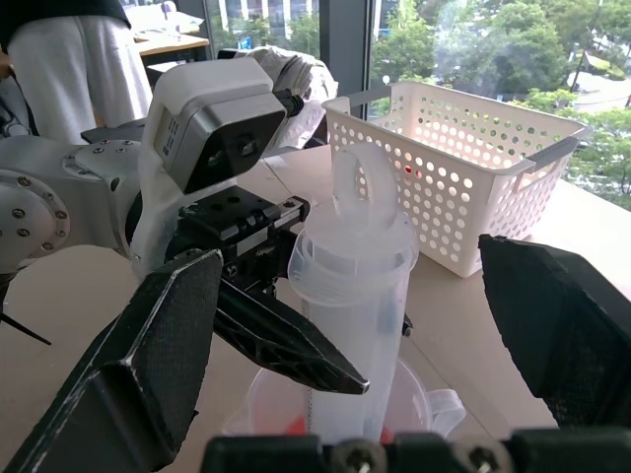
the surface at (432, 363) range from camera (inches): 13.7
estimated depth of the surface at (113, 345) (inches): 2.4
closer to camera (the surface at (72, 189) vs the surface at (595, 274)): surface at (595, 274)
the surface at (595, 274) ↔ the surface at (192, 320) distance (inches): 3.1
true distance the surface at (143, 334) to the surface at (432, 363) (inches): 12.9
